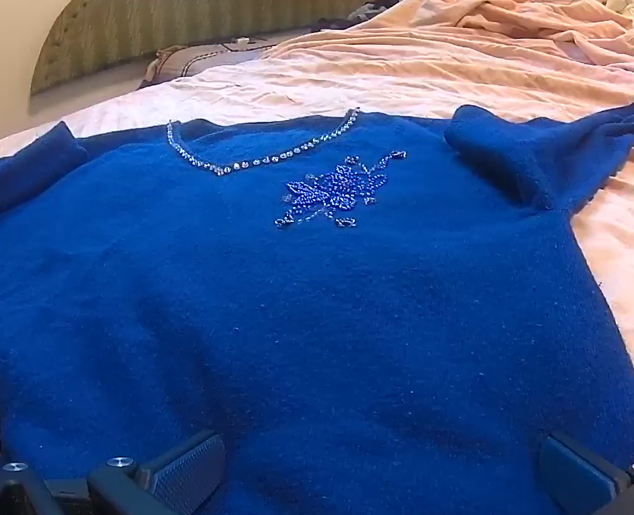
the spot at (129, 224) camera range = 27.1 centimetres
the rumpled pink blanket at (522, 13) minus the spot at (128, 442) depth = 67.2 centimetres
the spot at (512, 43) distance to camera = 75.7 centimetres
